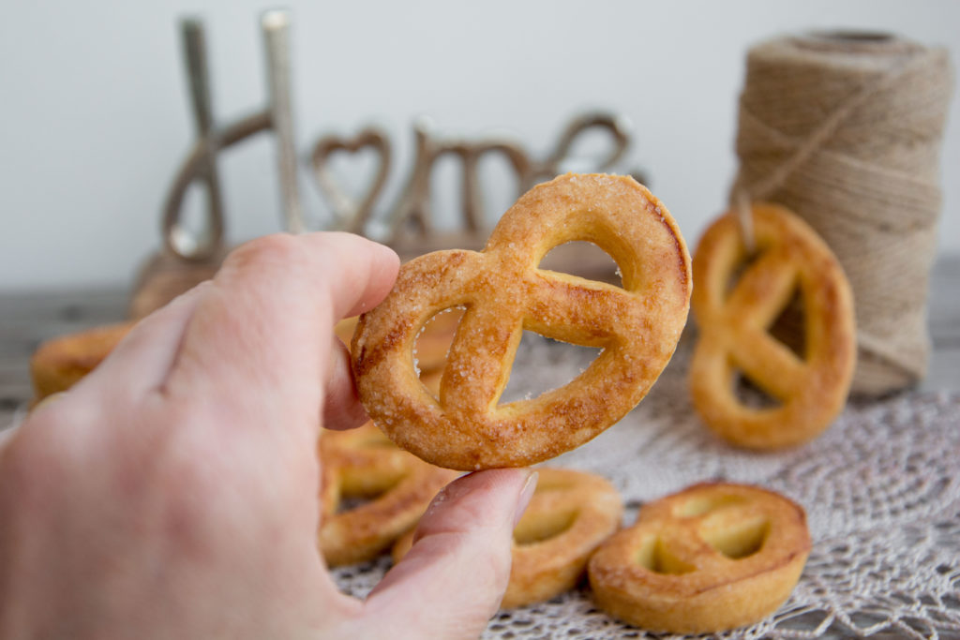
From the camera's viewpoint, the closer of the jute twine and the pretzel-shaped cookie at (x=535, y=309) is the pretzel-shaped cookie.
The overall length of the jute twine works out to 114 millimeters.
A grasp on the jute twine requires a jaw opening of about 68 millimeters.
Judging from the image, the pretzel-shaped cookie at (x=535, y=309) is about 71 millimeters long.
